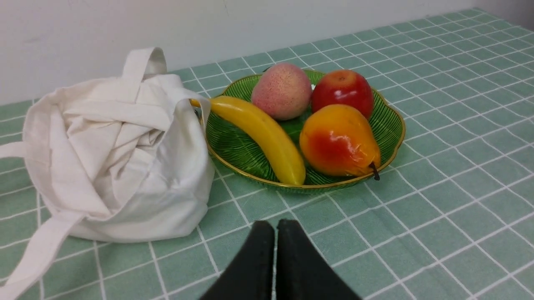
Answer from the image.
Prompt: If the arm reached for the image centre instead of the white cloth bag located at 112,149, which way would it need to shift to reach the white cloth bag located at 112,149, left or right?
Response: Left.

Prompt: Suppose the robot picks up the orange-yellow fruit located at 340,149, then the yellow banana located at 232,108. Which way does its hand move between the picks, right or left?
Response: Left.

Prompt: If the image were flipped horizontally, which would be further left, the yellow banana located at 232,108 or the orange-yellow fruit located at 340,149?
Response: The orange-yellow fruit.

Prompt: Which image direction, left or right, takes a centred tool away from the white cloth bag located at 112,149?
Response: Right.

